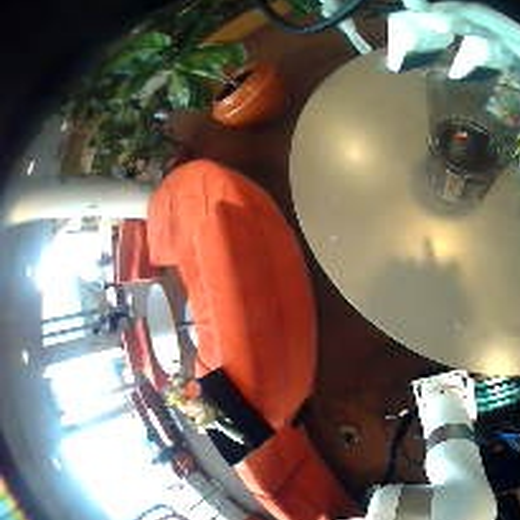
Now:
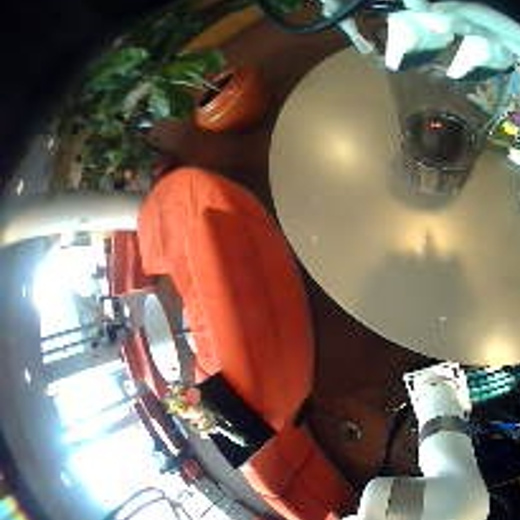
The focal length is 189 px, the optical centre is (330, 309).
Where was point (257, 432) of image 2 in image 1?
[256, 431]
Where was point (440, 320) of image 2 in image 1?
[455, 327]
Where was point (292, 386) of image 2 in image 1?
[294, 386]
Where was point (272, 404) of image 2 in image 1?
[273, 403]
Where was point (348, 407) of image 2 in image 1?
[348, 410]
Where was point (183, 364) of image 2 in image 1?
[184, 356]
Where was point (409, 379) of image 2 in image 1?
[417, 385]
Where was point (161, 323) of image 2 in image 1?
[164, 314]
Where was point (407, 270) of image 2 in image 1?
[424, 275]
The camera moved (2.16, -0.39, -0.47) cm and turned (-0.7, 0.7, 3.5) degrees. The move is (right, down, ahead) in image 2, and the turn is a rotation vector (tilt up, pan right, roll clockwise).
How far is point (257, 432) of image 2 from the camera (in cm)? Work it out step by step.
In image 1: (256, 431)
Lens distortion: too large to triangulate
Depth by eye ~ 64.2 cm
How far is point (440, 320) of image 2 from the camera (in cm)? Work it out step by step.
In image 1: (455, 327)
Lens distortion: too large to triangulate
Depth by eye ~ 29.8 cm
